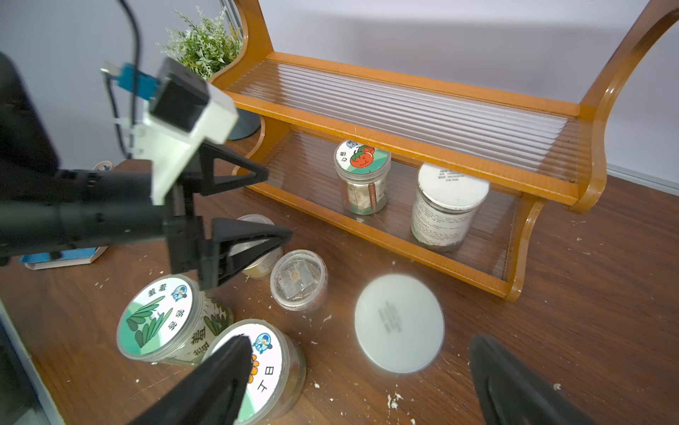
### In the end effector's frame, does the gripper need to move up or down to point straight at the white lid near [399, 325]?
down

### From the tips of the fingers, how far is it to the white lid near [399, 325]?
14.7 centimeters

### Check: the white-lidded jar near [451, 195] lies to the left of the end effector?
no

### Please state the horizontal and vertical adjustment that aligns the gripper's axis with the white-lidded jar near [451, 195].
right by 11.8 centimeters / down by 2.0 centimeters

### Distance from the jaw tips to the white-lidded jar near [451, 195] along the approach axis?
20.1 centimeters

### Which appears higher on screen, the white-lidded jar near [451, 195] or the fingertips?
the white-lidded jar near [451, 195]

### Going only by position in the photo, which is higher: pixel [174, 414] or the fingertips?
the fingertips

